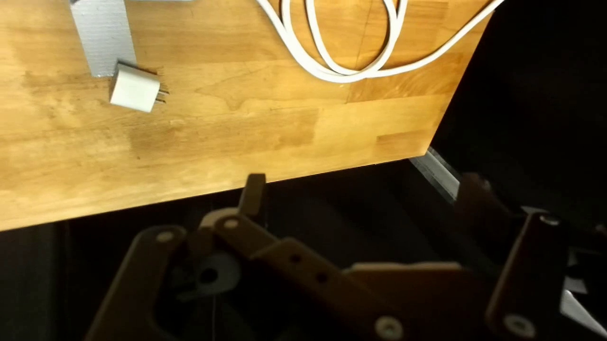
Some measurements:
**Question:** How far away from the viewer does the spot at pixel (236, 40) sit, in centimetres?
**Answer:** 41.3 centimetres

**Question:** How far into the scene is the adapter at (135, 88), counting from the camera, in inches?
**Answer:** 15.0 inches

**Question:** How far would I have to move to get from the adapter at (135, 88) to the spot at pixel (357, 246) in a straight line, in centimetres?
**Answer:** 43.0 centimetres

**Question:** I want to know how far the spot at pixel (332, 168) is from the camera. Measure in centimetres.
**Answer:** 63.1 centimetres

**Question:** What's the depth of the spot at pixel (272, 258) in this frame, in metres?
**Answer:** 0.087 metres

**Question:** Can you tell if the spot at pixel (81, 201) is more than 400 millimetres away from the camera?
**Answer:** yes

